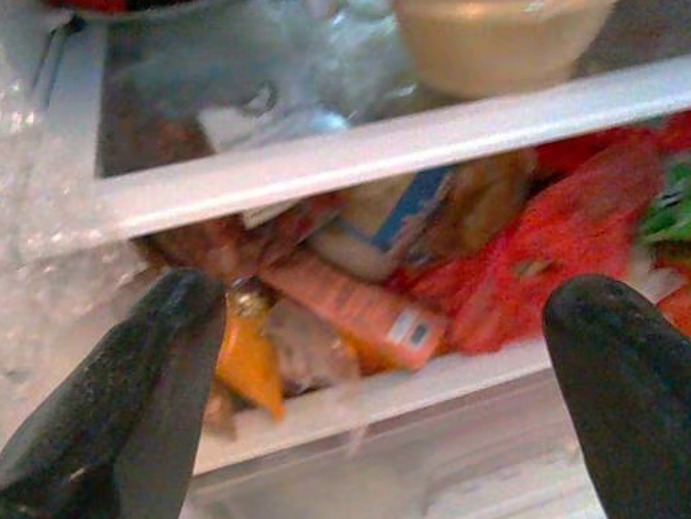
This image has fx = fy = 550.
The round tan lidded tub located at (497, 18) sits 23.0 cm from the camera.
The estimated depth of the crumpled red plastic bag located at (549, 238) from the camera is 38.1 cm.
Looking through the camera, point (358, 306) is about 39.1 cm away.
From the lens, point (548, 216) is about 37.9 cm away.
From the lens, point (632, 240) is about 38.8 cm away.
From the viewpoint of this photo, point (308, 422) is 39.3 cm away.
The distance from the camera to point (42, 439) is 5.9 cm.
